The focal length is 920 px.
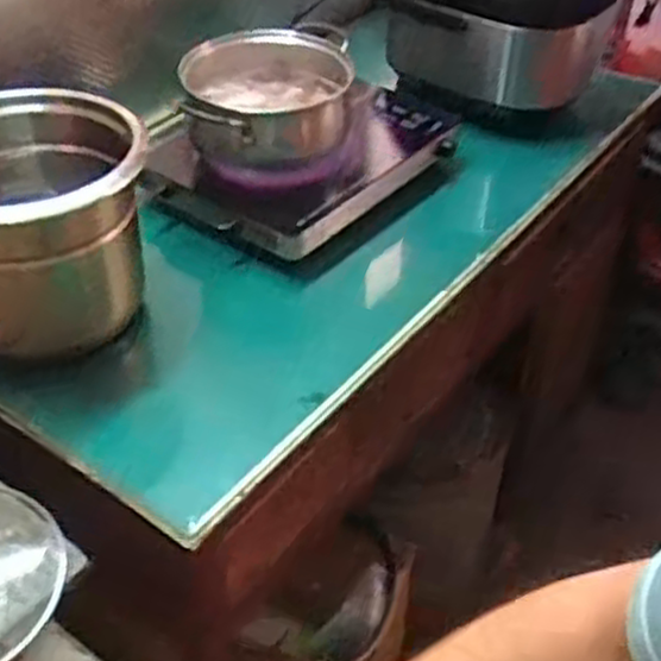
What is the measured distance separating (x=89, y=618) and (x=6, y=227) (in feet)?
2.03

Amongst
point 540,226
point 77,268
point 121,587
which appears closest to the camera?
point 77,268

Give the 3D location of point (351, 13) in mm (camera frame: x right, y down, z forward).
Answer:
(50, -765, 2193)

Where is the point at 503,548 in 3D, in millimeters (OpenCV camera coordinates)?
(347, 437, 1868)

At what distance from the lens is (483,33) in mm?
1496

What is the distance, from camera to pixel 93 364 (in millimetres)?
1144

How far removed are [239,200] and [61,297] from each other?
1.244ft

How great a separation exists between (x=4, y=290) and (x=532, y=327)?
0.90 m

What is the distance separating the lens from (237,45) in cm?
135.0

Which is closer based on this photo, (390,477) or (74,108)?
(74,108)

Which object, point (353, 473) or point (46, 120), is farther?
point (353, 473)

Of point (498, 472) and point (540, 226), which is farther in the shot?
point (498, 472)

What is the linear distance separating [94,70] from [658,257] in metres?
1.69

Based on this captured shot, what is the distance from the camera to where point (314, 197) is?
1.41 m

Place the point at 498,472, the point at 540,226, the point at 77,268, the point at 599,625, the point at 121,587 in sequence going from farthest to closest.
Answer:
the point at 498,472 > the point at 540,226 > the point at 121,587 > the point at 77,268 > the point at 599,625

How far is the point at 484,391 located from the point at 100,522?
66.3cm

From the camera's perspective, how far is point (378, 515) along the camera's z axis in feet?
4.99

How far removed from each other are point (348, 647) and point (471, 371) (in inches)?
18.96

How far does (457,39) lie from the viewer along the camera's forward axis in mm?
1502

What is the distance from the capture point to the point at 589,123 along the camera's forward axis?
162.7 cm

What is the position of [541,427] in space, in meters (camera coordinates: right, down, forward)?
(0.400, 0.183, 1.759)

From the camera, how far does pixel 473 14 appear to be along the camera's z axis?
5.034 feet

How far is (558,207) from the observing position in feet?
4.71
